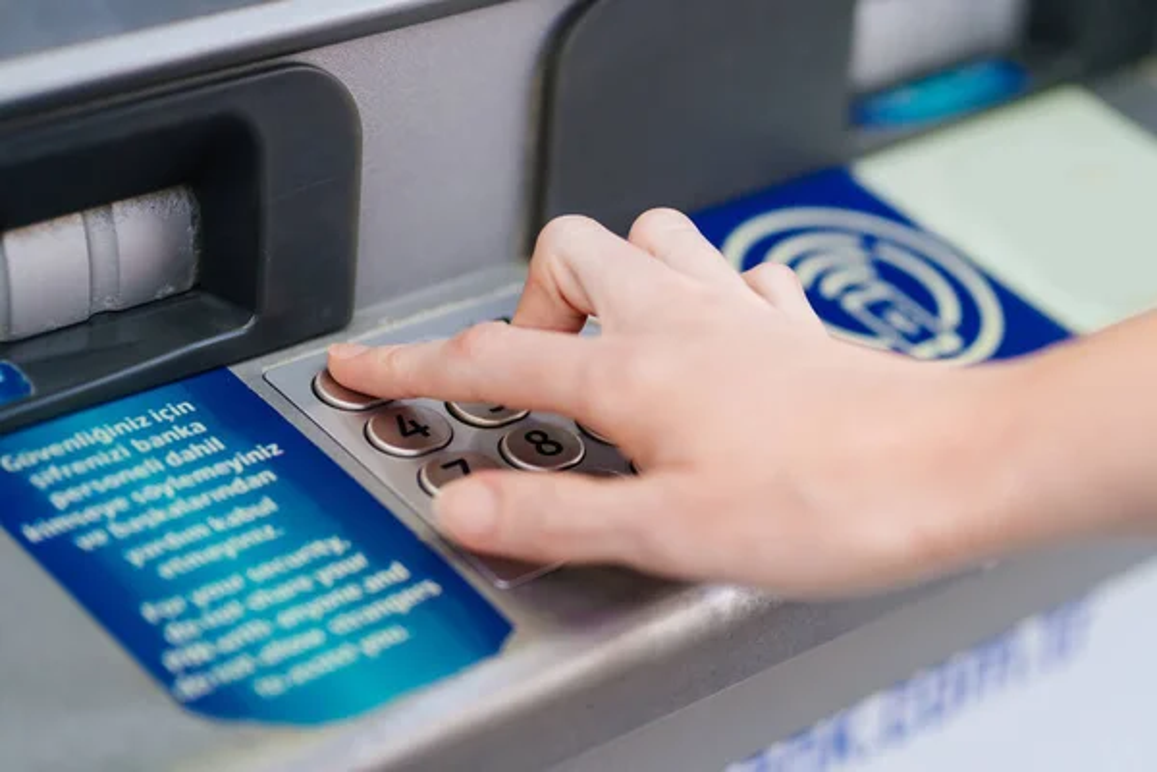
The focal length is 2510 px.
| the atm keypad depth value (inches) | 24.3 |
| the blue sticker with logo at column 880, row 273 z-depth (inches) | 27.8 |
